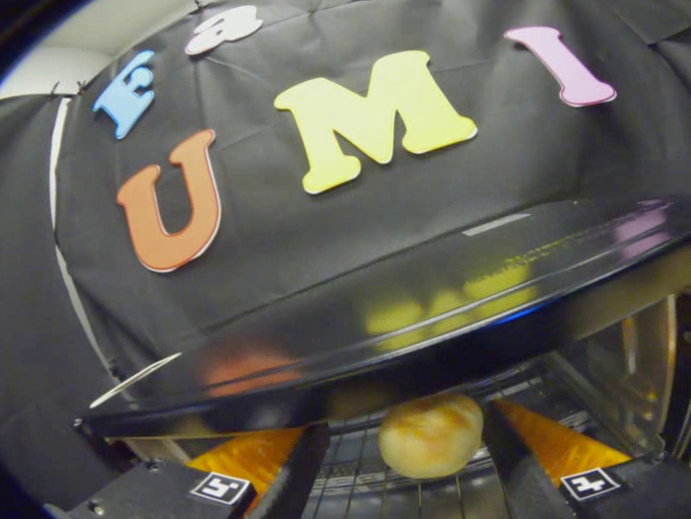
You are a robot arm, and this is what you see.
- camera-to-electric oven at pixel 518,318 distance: 6 cm
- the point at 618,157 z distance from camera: 46 cm
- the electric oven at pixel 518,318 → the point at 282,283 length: 57 cm
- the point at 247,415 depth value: 9 cm
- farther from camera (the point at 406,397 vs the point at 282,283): The point at 282,283
